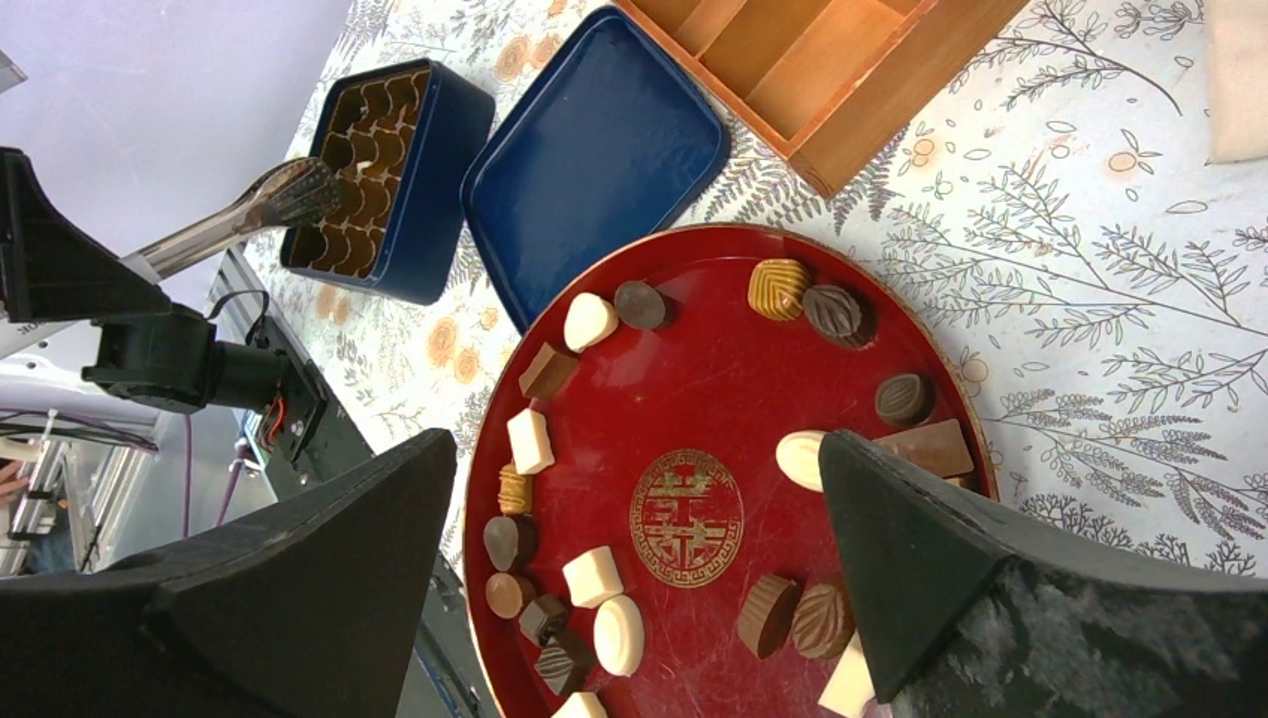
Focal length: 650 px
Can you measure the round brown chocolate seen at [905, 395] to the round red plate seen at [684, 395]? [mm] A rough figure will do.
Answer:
121 mm
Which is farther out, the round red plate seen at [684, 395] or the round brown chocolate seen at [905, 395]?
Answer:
The round red plate
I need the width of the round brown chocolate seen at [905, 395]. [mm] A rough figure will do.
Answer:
23 mm
